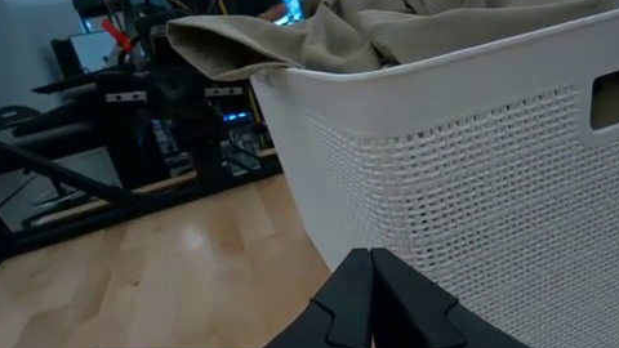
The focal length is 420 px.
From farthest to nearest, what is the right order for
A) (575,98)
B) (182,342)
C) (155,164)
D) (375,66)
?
(155,164), (182,342), (375,66), (575,98)

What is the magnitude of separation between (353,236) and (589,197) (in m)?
0.130

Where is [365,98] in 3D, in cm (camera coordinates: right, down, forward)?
(2.2, -2.9, 16.3)

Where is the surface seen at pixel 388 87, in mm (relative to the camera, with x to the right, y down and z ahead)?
(30, -33, 160)

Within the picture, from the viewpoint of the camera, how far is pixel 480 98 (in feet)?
0.566

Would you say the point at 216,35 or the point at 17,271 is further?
the point at 17,271

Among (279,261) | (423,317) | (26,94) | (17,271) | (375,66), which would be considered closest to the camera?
(423,317)

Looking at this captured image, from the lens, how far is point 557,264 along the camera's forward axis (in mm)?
217

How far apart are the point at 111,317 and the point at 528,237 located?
0.427m

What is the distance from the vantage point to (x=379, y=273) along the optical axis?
88 millimetres

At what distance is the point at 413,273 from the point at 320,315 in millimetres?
28

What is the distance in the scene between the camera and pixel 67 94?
40.94 inches

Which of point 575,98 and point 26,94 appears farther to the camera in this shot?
point 26,94

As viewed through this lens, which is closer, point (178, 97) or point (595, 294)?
point (595, 294)

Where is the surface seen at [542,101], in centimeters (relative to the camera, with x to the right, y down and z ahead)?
(10.4, -3.2, 18.3)

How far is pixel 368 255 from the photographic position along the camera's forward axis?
0.099 meters

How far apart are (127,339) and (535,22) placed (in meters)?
0.426

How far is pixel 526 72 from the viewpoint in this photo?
175 mm

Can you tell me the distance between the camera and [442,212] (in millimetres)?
184

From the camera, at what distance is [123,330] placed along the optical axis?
426 mm

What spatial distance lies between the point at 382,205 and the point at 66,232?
0.686m

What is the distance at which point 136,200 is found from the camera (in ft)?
2.384

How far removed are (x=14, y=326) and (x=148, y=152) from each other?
2.334 ft
